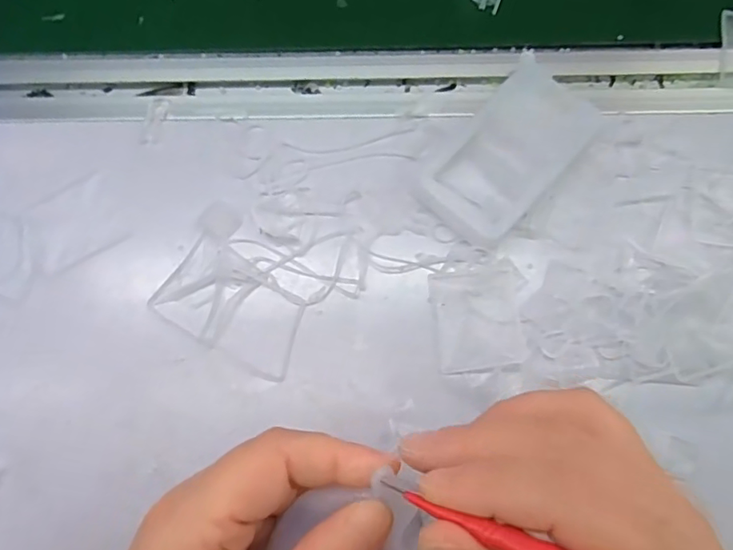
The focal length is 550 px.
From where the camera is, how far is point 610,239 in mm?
284

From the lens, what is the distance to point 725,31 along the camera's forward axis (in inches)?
12.42

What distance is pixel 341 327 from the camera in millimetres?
288

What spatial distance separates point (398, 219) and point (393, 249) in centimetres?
1.7

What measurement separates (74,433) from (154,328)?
0.208 feet

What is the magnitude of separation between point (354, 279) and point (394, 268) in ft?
0.071

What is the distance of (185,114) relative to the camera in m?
0.317

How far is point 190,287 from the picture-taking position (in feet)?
0.971

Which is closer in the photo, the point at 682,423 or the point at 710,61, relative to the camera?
the point at 682,423

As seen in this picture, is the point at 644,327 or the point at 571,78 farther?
the point at 571,78

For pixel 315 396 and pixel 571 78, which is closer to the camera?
pixel 315 396

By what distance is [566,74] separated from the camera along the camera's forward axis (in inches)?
12.58

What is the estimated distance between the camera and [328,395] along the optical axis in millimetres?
281

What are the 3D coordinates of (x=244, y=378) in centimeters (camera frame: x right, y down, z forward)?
(-6.2, 5.2, 28.6)

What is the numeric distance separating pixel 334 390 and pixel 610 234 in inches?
6.44

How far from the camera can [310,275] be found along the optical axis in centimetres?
29.4

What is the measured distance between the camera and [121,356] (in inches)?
11.51

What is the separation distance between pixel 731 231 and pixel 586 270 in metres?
0.078

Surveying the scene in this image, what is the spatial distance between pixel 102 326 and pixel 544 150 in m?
0.246

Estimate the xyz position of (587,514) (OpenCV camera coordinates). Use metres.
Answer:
(0.052, 0.056, 0.130)

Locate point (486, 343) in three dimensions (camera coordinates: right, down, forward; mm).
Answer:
(61, 35, 278)
